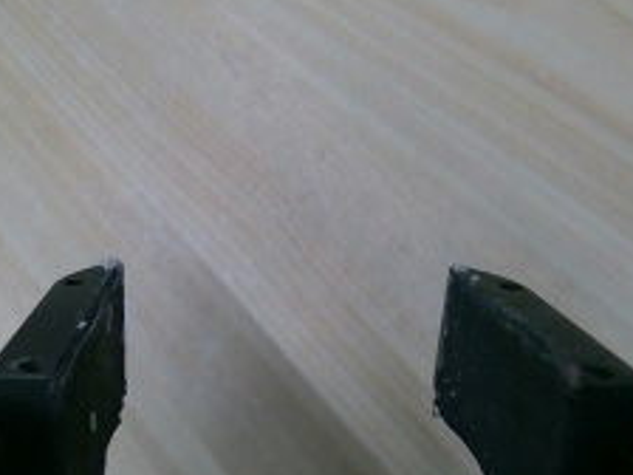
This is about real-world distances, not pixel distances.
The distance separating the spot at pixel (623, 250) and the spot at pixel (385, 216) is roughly 2 inches.
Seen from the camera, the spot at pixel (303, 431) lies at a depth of 5 inches.
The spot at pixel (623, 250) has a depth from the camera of 5 inches.
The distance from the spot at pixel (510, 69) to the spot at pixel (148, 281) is 4 inches.
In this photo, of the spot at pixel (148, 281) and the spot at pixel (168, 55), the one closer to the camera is the spot at pixel (148, 281).
